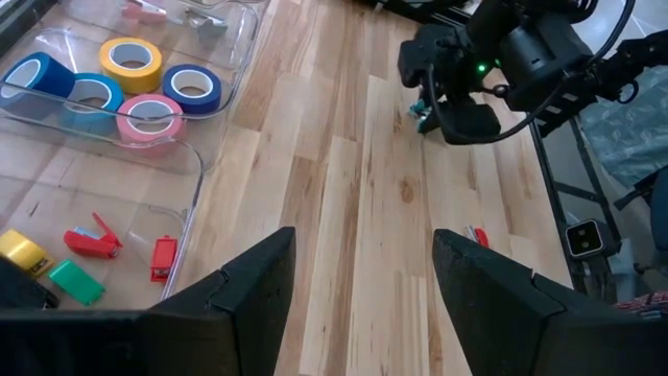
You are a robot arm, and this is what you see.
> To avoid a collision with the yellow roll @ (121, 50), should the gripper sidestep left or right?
right
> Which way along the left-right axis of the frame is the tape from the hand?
left
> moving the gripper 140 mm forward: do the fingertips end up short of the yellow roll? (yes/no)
yes
